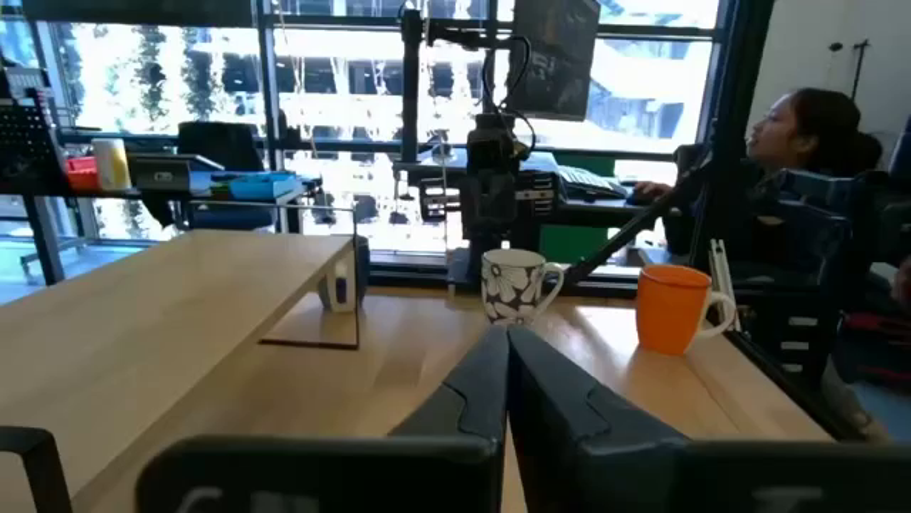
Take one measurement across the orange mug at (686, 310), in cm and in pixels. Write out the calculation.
True size ≈ 11.0 cm
Opposite edges: (686, 267), (686, 349)
Size in pixels = 349 − 267 = 82 px
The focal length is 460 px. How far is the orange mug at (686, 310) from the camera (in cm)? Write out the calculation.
Distance = focal length × true size ÷ size in pixels = 460 × 11.0 ÷ 82 = 61.7 cm
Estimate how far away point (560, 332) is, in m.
0.663
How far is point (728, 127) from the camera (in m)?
0.702
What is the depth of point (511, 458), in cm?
41.3
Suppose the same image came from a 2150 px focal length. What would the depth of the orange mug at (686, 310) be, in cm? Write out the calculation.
Distance = focal length × true size ÷ size in pixels = 2150 × 11.0 ÷ 82 = 288.4 cm
